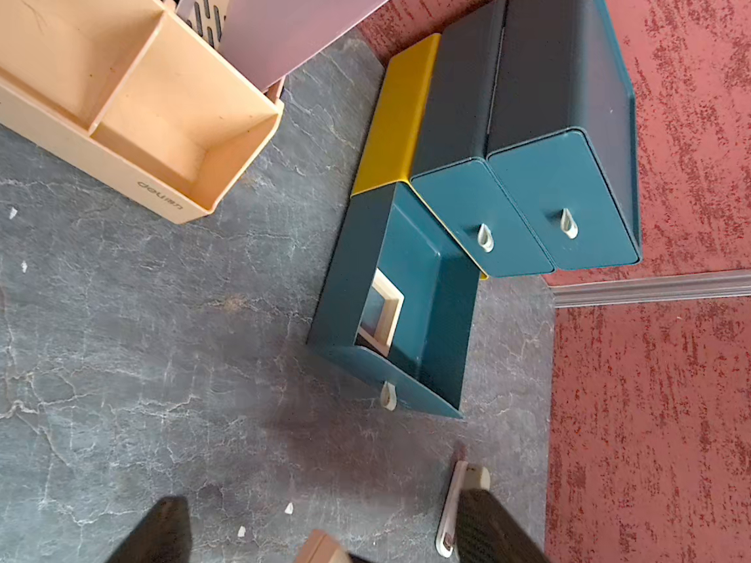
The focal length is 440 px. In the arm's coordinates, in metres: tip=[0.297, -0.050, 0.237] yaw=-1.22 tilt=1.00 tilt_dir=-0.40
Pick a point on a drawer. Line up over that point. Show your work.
Drawer: at (549, 174)
Spot straight below the gripper: (31, 418)
Error right in the image ≈ 0.295 m
Error up in the image ≈ 0.165 m
Image right, in the arm's axes = (cos(yaw), sin(yaw)) = (cos(-1.22), sin(-1.22)) = (0.344, -0.939)
Image up, in the arm's axes = (-sin(yaw), cos(yaw)) = (0.939, 0.344)
Move = error right · image right + error up · image up = 0.295 · (0.344, -0.939) + 0.165 · (0.939, 0.344) = (0.256, -0.220) m
Goal = tip + move = (0.297, -0.050) + (0.256, -0.220) = (0.553, -0.270) m
Length of the move = √(0.256² + (-0.220)²) = 0.338 m
Lined up already (within 0.02 m)? 0.338 ≥ 0.02, so no
